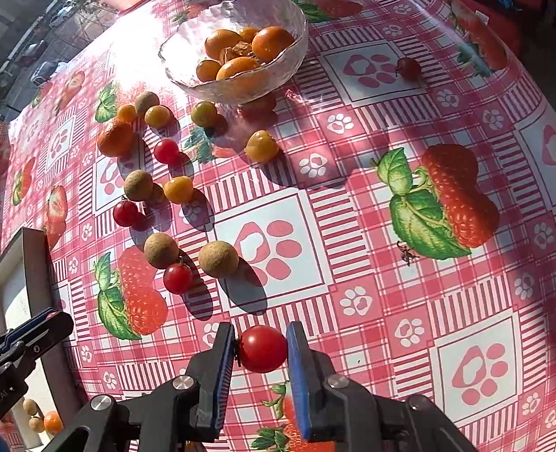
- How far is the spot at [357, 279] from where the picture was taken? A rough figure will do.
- I'd estimate 7 in.
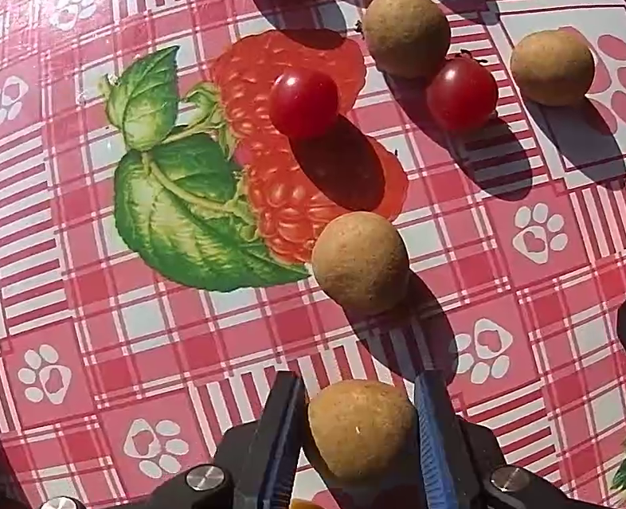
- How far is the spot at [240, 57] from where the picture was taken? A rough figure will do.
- I'd estimate 5 in.
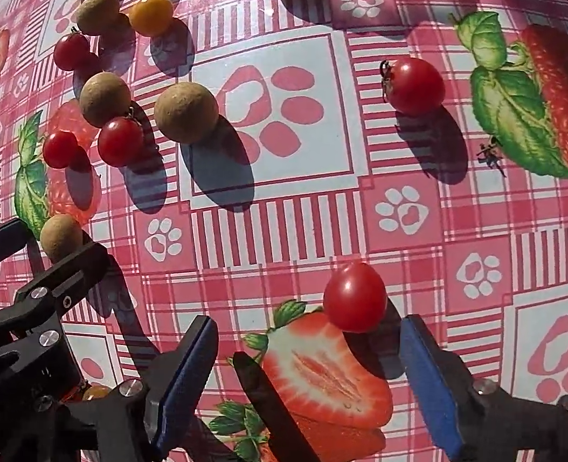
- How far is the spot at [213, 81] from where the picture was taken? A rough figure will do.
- I'd estimate 5 in.
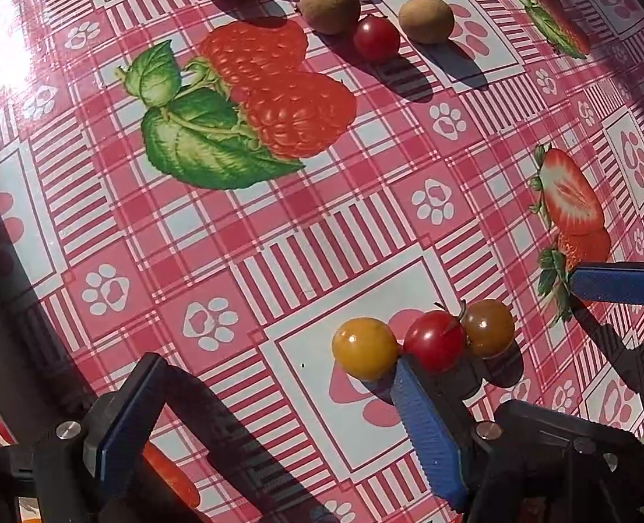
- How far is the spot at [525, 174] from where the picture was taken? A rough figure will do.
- I'd estimate 6 in.
